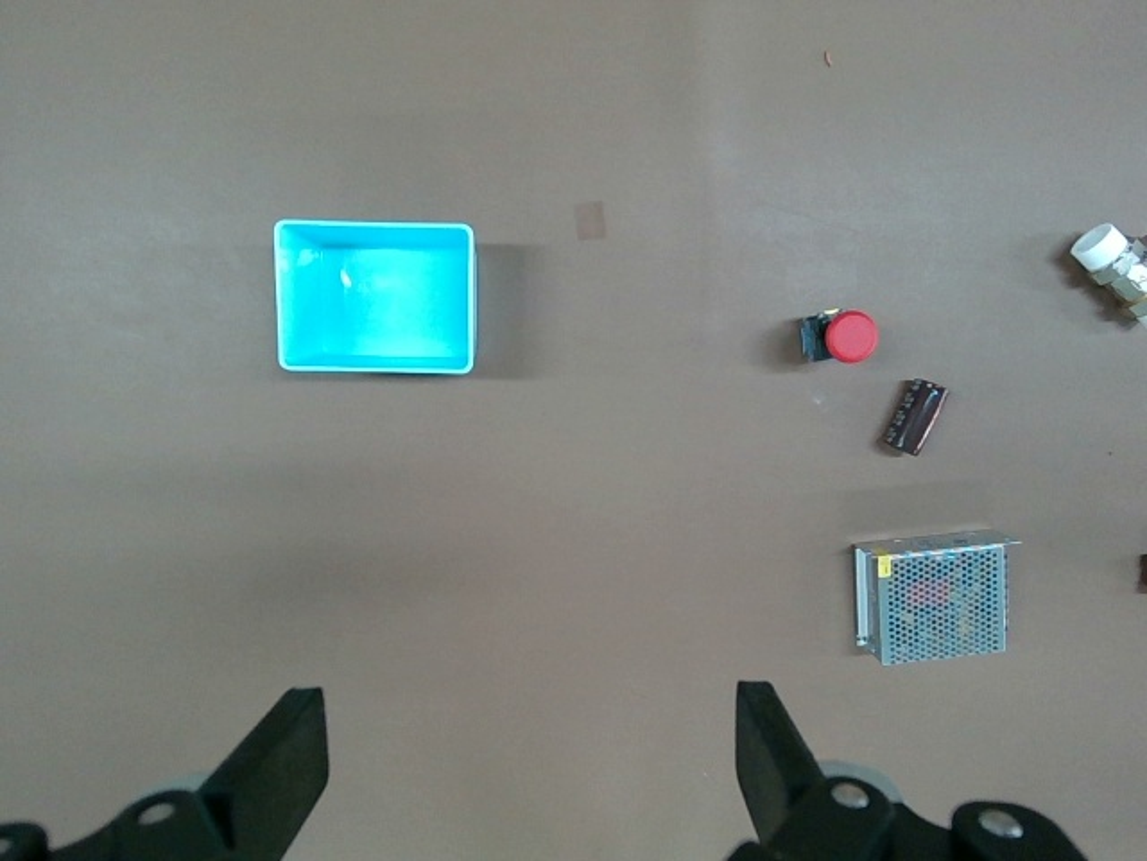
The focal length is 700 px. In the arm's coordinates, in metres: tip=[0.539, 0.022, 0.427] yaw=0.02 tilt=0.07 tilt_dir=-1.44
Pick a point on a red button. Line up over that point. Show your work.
Red button: at (850, 336)
Going straight down, the gripper lands at: (563, 433)
Gap right in the picture ≈ 0.215 m
Gap up in the picture ≈ 0.079 m
Picture right, in the arm's axes = (cos(yaw), sin(yaw)) = (cos(0.02), sin(0.02)) = (1.000, 0.020)
Picture up, in the arm's axes = (-sin(yaw), cos(yaw)) = (-0.020, 1.000)
Move = gap right * picture right + gap up * picture up = 0.215 * (1.000, 0.020) + 0.079 * (-0.020, 1.000) = (0.213, 0.083) m
Target = tip + move = (0.539, 0.022) + (0.213, 0.083) = (0.752, 0.105) m
Distance to move = sqrt(0.213^2 + 0.083^2) = 0.229 m
Already lined up (within 0.02 m)? 0.229 >= 0.02, so no
